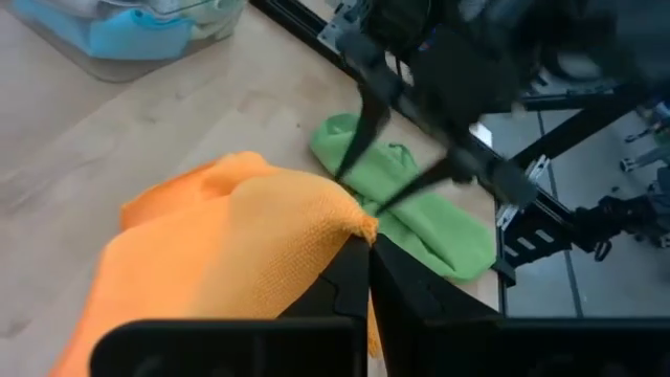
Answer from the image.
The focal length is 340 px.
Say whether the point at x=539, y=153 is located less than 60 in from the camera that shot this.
Yes.
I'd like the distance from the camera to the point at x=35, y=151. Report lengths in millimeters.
287 mm.
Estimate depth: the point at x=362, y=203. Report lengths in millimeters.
439 mm.
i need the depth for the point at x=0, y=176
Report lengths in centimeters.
26.6 cm.
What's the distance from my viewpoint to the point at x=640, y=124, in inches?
183.8 in.
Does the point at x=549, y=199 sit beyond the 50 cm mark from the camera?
Yes.
